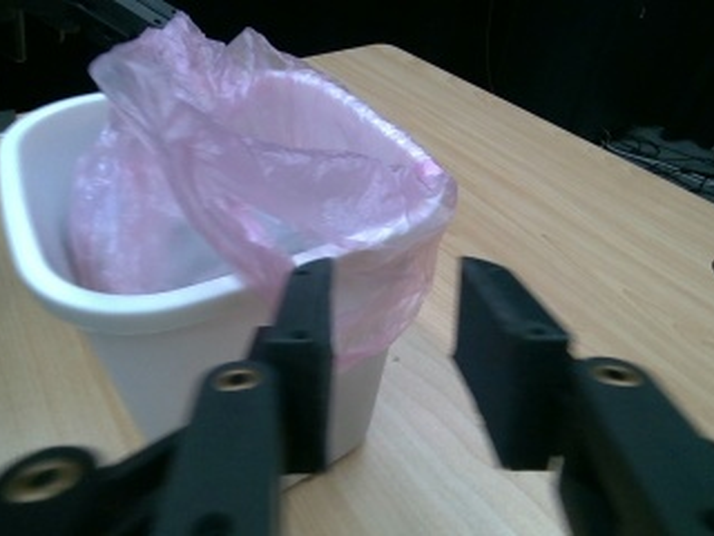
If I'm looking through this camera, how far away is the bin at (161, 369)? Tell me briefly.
The depth is 12.9 cm.
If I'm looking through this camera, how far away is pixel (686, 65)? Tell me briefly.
The depth is 184.0 cm.
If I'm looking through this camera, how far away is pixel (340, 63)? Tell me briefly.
The depth is 64.1 cm.
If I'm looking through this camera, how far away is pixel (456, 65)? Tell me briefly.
The depth is 167.6 cm.
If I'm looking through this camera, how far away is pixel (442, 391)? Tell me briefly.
The depth is 28.2 cm.
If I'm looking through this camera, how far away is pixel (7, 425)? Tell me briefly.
The depth is 24.9 cm.
